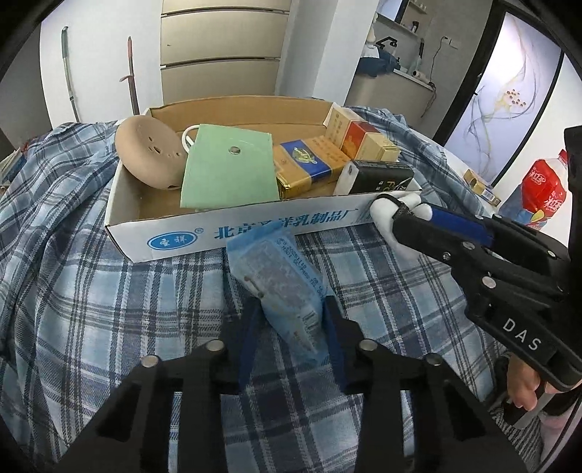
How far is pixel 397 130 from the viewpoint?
263 mm

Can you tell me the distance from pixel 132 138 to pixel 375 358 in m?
0.189

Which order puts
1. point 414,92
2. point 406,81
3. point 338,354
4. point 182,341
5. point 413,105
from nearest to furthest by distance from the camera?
point 338,354 < point 182,341 < point 406,81 < point 414,92 < point 413,105

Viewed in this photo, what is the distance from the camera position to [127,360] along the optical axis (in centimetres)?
9.2

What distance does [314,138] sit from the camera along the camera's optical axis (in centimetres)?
21.5

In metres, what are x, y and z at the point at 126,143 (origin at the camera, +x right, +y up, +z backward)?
(-0.115, 0.071, -0.112)

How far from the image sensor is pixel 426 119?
1446 millimetres

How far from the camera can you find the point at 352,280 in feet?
0.502

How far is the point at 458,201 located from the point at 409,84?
4.751 ft

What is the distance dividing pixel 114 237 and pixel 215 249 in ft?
0.221

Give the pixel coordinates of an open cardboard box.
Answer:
(232, 233)

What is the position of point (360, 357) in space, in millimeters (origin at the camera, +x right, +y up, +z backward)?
(25, -41, -72)

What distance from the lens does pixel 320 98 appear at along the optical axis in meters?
1.076

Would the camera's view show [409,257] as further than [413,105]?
No

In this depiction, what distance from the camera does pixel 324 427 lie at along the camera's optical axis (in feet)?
0.303

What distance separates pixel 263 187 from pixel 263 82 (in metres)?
0.967

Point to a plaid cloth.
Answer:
[73, 291]

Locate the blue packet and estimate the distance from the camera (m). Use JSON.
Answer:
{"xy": [282, 280], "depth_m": 0.108}

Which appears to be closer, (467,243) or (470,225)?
(467,243)

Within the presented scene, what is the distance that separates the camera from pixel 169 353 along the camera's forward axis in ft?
0.331
